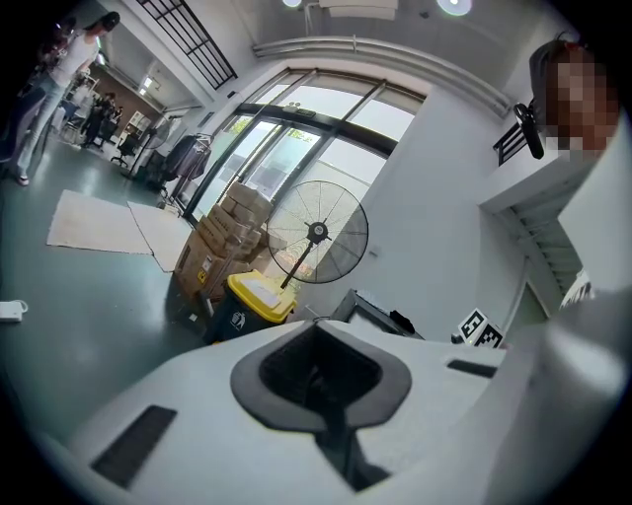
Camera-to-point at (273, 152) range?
Approximately 7.1 ft

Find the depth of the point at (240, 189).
Approximately 3.7 ft

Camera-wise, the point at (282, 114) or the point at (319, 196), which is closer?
The point at (319, 196)

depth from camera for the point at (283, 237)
Approximately 4.0 ft

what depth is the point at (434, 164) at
Approximately 4.3 ft

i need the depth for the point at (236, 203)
Approximately 3.6 ft

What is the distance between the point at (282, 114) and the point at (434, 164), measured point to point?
Approximately 8.6 ft

